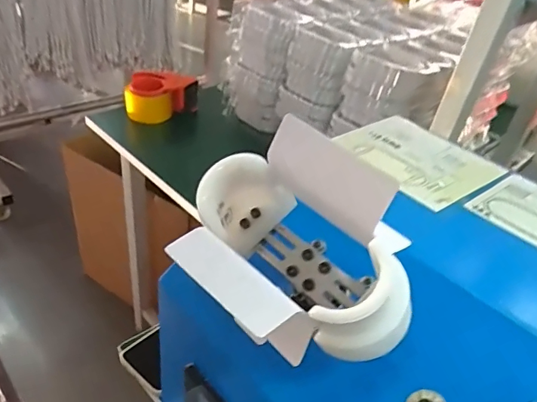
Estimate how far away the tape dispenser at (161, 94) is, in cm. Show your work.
Edges: (123, 98), (197, 98)
Actual size: about 17.0 cm
Size in the image = 197 - 123 = 74 px
Focal length: about 460 px
Distance from the camera = focal length * actual size / size in the image = 460 * 17.0 / 74 = 105.7 cm
